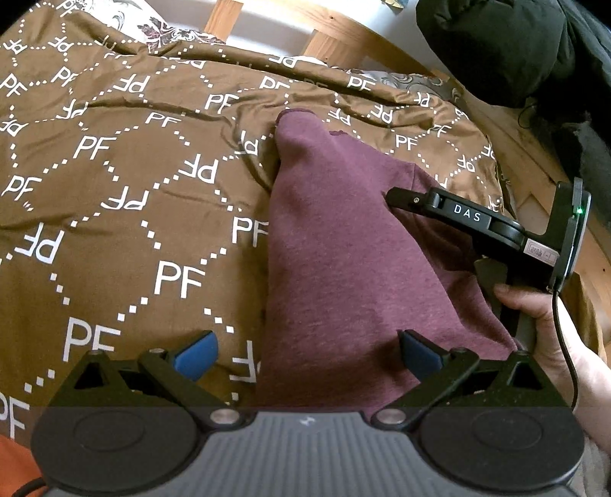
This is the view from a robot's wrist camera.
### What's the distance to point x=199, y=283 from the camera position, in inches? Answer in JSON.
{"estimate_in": 6.7}

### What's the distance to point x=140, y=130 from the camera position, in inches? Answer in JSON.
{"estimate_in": 7.8}

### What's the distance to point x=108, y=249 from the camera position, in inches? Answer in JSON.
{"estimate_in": 5.8}

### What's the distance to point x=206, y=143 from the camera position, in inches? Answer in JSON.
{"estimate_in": 8.9}

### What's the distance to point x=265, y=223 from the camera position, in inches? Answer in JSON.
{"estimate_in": 8.7}

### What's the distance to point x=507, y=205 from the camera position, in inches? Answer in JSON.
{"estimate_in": 17.0}

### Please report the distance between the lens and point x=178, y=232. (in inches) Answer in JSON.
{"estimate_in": 7.1}

